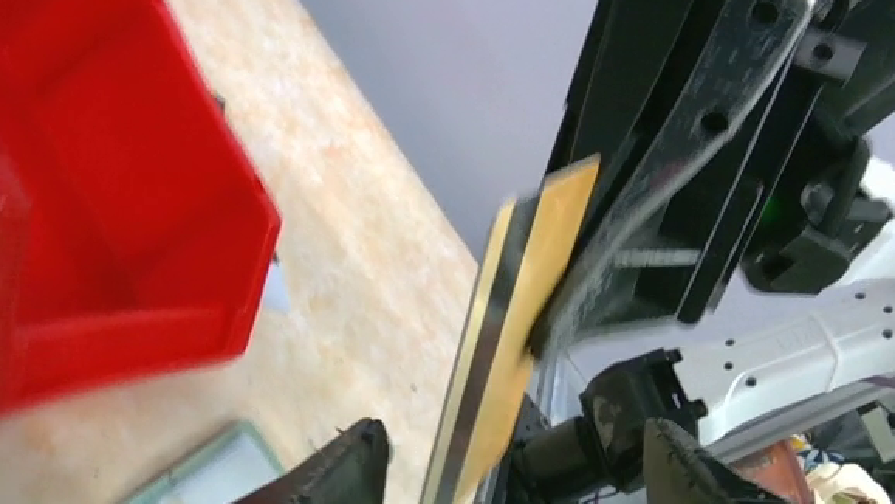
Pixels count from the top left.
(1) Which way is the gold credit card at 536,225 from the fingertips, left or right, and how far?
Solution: 4 mm to the right
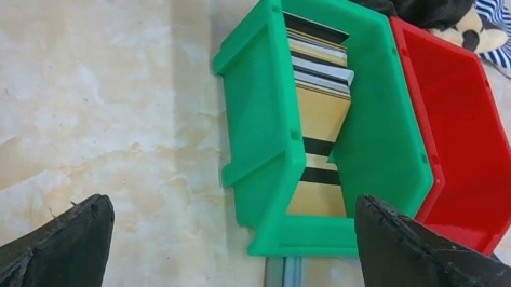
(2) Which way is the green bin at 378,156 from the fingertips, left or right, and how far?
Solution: 107 mm to the right
